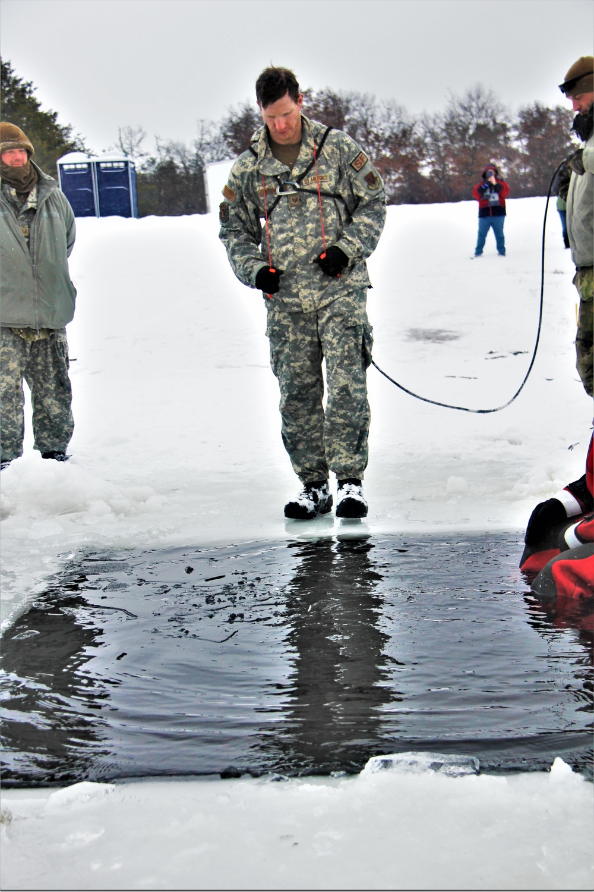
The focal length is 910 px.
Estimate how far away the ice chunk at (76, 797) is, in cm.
148.5
